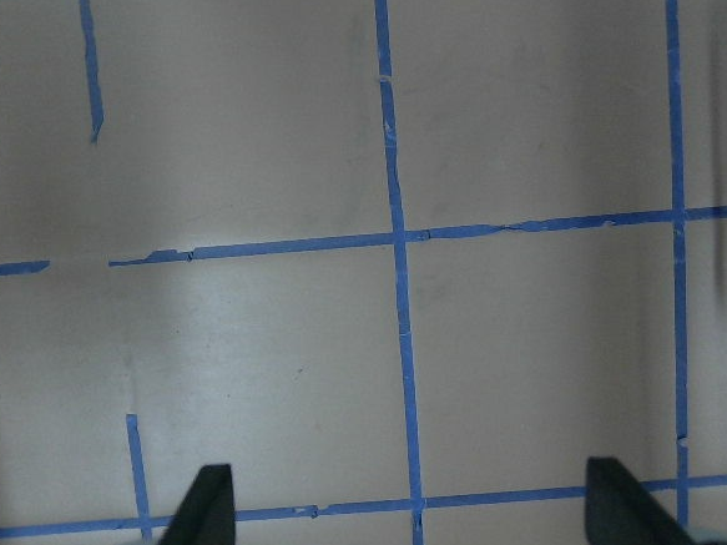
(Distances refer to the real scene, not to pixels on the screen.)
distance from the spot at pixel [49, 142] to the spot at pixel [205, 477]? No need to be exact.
44 cm.
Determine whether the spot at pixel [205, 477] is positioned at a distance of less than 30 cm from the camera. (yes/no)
Yes.
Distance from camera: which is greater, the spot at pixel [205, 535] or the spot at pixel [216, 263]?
The spot at pixel [216, 263].
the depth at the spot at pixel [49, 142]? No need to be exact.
49 cm.
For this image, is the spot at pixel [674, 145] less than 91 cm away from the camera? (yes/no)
Yes.
